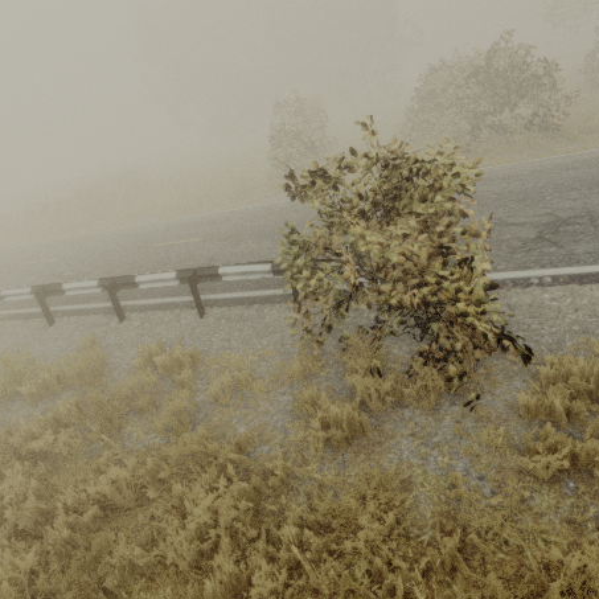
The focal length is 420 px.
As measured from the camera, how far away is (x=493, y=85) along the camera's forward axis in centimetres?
1478

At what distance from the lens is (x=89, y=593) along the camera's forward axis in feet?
11.6

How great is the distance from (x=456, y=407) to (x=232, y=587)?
2.72 meters

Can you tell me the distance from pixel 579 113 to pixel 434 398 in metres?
17.3

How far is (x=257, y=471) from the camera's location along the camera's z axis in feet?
15.1

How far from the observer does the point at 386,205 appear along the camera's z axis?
4723 millimetres

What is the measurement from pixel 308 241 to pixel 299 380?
6.00ft

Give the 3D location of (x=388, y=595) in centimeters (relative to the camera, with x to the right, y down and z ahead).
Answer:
(62, 212, 340)

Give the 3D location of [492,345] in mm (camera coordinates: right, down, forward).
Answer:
(1861, 418, 4396)

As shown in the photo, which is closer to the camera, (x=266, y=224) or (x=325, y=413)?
(x=325, y=413)

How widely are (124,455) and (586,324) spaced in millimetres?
5774

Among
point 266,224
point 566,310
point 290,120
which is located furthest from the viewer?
point 290,120

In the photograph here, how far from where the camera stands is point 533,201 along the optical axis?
8874 mm

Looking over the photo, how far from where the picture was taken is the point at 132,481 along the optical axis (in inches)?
180

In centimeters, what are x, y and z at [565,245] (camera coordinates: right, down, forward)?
(417, -91, 703)

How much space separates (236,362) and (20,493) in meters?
2.91

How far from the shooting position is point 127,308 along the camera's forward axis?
29.3 ft

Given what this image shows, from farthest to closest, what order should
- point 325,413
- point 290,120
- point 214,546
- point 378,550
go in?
1. point 290,120
2. point 325,413
3. point 214,546
4. point 378,550

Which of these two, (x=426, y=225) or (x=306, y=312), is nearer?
(x=426, y=225)

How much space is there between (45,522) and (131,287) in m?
4.67

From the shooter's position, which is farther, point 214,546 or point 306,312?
point 306,312
